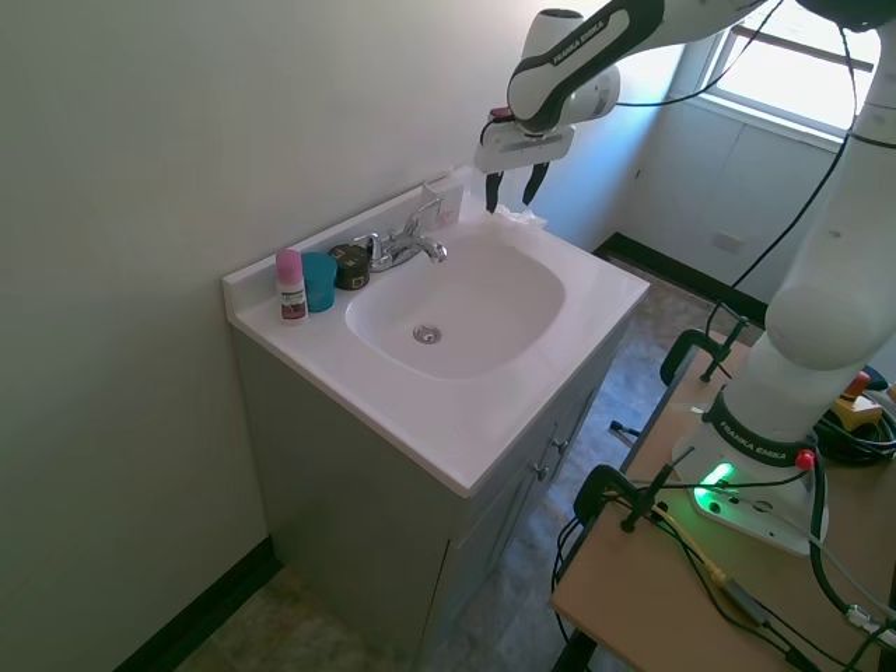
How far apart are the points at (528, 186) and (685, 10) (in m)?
0.475
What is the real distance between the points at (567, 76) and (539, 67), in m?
0.049
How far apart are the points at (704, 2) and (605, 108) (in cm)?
22.8
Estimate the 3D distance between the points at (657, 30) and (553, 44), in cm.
22.1
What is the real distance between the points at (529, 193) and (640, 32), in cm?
44.8
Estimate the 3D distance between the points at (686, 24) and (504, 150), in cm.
36.5
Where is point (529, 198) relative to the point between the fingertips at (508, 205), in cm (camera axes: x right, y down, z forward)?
4.2, -1.4, 0.2
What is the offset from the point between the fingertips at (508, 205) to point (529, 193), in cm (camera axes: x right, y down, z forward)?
4.1, -2.1, -0.3
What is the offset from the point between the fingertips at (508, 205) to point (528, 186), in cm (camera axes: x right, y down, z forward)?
3.8, -3.4, -0.5
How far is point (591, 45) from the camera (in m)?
0.678
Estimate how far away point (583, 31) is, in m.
0.680
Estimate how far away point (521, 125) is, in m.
0.801
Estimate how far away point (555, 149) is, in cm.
100.6
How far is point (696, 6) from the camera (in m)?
0.607
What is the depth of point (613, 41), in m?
0.655
